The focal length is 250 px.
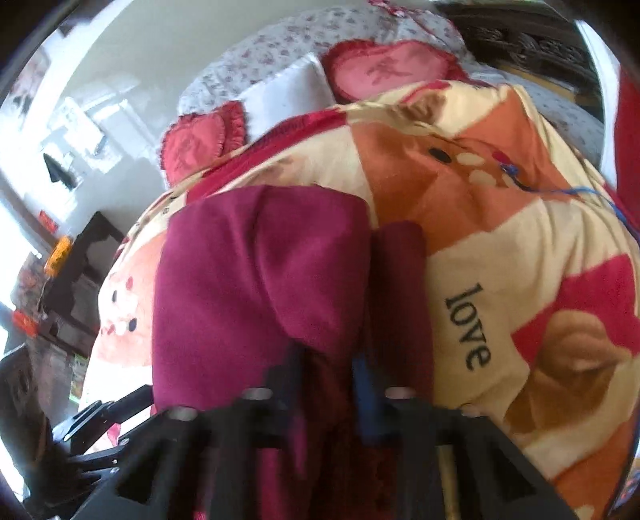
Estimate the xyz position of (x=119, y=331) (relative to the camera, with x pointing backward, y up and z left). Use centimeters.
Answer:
(-35.6, -9.1, 39.1)

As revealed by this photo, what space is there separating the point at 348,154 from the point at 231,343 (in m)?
0.217

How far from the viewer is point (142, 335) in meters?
0.314

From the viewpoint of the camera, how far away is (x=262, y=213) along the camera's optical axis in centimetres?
16.2

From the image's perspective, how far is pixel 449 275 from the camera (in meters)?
0.155

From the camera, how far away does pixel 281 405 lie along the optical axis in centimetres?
7.1

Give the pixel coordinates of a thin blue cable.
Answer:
(560, 192)

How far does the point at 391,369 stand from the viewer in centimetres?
12.3

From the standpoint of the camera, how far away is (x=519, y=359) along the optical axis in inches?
4.57

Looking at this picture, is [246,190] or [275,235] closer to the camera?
[275,235]

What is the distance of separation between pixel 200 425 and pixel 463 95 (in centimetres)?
46.2

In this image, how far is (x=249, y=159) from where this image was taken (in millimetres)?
339

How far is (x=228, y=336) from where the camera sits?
0.436 feet

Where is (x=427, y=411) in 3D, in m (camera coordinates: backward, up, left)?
(-0.065, -0.039, -0.033)

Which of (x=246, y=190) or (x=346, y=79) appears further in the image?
(x=346, y=79)

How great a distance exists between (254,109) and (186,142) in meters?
0.273

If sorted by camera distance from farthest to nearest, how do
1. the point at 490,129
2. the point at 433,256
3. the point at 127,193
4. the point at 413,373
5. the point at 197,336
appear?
the point at 127,193, the point at 490,129, the point at 433,256, the point at 197,336, the point at 413,373

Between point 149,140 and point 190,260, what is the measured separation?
138.6cm
